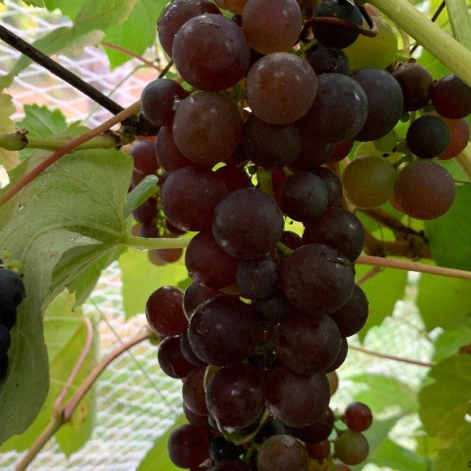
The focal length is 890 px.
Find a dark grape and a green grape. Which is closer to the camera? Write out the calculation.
Dark grape: at (211, 52), depth ≈ 22.0 cm
Green grape: at (374, 48), depth ≈ 25.3 cm
Compare the depths: 22.0 < 25.3
Closer to the camera: dark grape
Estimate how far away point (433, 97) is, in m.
0.261
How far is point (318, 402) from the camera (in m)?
0.237
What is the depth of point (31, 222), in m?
0.259
